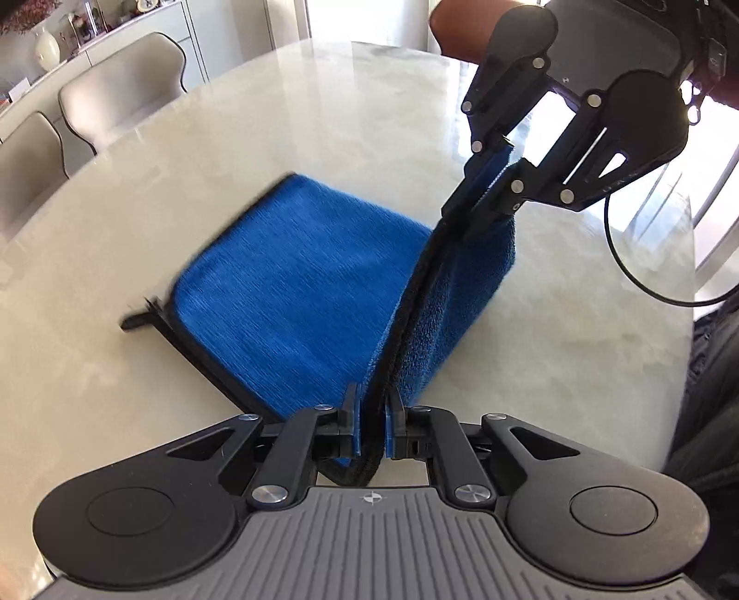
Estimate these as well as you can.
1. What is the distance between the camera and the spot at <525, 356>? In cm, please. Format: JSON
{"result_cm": 21.5}
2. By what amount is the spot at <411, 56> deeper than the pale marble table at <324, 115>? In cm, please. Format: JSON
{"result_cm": 13.0}
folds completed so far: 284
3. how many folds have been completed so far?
284 folds have been completed so far.
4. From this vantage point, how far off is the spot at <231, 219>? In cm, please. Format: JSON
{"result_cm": 29.4}
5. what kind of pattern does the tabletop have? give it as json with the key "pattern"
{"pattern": "marbled"}
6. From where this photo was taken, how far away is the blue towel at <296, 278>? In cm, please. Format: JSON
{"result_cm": 24.6}
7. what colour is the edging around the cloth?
black
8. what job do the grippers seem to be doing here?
folding a cloth
